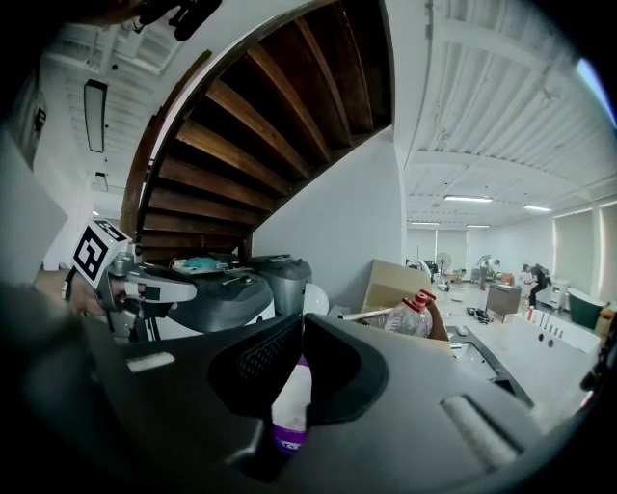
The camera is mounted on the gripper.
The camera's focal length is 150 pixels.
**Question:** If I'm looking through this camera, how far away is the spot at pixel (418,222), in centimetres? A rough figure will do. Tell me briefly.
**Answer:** The estimated depth of the spot at pixel (418,222) from the camera is 449 cm.

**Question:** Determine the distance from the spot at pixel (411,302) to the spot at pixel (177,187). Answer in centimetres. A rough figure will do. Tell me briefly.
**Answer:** The distance from the spot at pixel (411,302) to the spot at pixel (177,187) is 165 cm.

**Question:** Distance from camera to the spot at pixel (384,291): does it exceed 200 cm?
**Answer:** no

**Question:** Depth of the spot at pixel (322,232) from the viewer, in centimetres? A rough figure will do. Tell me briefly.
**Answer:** Along the camera's viewing axis, the spot at pixel (322,232) is 148 cm out.

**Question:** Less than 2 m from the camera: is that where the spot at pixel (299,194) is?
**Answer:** yes

